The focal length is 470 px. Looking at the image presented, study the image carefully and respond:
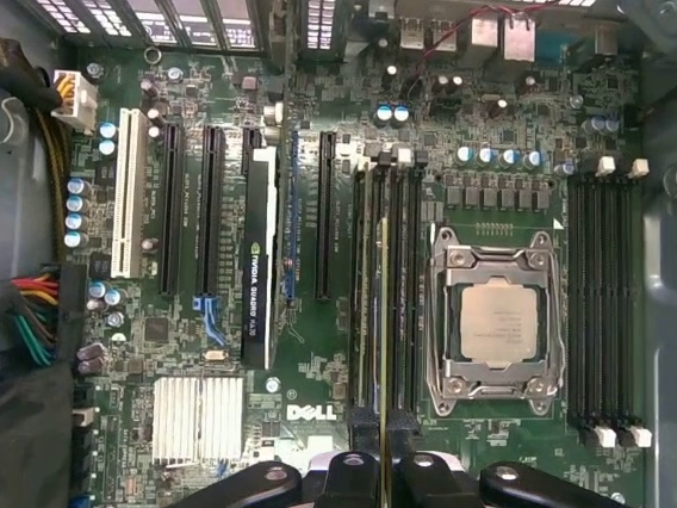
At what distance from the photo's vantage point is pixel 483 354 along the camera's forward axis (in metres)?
0.25

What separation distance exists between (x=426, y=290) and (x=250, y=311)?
11.2 cm

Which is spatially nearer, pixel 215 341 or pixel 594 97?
pixel 215 341

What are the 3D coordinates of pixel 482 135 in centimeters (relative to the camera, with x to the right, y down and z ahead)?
(8.2, -6.8, 26.7)

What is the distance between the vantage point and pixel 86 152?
25.0cm

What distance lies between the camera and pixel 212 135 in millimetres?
249

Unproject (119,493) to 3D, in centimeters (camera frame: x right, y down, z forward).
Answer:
(-11.3, 12.3, 24.5)

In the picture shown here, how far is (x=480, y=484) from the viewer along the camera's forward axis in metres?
0.11

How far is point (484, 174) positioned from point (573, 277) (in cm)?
7.8

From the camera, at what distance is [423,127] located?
0.27 m

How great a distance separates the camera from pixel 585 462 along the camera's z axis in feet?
0.86

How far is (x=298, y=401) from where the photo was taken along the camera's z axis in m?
0.25

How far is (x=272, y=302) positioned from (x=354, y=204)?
92 mm

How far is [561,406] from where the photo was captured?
0.26m

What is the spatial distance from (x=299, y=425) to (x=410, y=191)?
13.9 cm

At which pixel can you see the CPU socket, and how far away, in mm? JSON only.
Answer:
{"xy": [496, 326], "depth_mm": 255}

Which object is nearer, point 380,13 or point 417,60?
point 380,13
